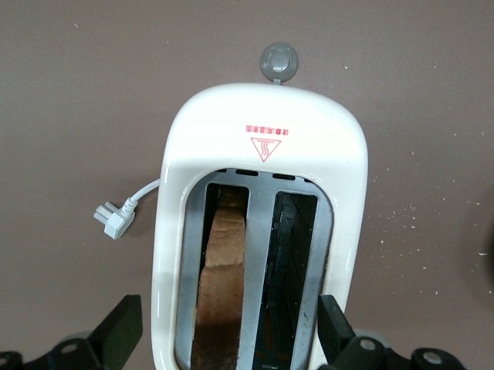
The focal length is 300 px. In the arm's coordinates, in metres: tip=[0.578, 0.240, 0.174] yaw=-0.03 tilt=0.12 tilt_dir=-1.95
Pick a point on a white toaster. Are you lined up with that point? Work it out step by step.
White toaster: at (262, 162)
Going straight down, the gripper lands at: (230, 301)
Offset right in the image ≈ 0.019 m
Offset up in the image ≈ 0.075 m
Image right, in the arm's axes = (cos(yaw), sin(yaw)) = (cos(-0.03), sin(-0.03)) = (1.000, -0.030)
Image up, in the arm's axes = (-sin(yaw), cos(yaw)) = (0.030, 1.000)
Move = offset right × image right + offset up × image up = 0.019 × (1.000, -0.030) + 0.075 × (0.030, 1.000) = (0.021, 0.074) m
Goal = tip + move = (0.578, 0.240) + (0.021, 0.074) = (0.599, 0.314) m
Distance to move = √(0.021² + 0.074²) = 0.077 m
Lined up (within 0.02 m)? 0.077 ≥ 0.02, so no
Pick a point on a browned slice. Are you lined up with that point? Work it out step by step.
Browned slice: at (220, 286)
Going straight down, the gripper lands at: (230, 301)
Offset right in the image ≈ 0.000 m
Offset up in the image ≈ 0.026 m
Image right, in the arm's axes = (cos(yaw), sin(yaw)) = (cos(-0.03), sin(-0.03)) = (1.000, -0.030)
Image up, in the arm's axes = (-sin(yaw), cos(yaw)) = (0.030, 1.000)
Move = offset right × image right + offset up × image up = 0.000 × (1.000, -0.030) + 0.026 × (0.030, 1.000) = (0.001, 0.026) m
Goal = tip + move = (0.578, 0.240) + (0.001, 0.026) = (0.579, 0.266) m
Distance to move = √(0.001² + 0.026²) = 0.026 m
Lined up (within 0.02 m)? 0.026 ≥ 0.02, so no
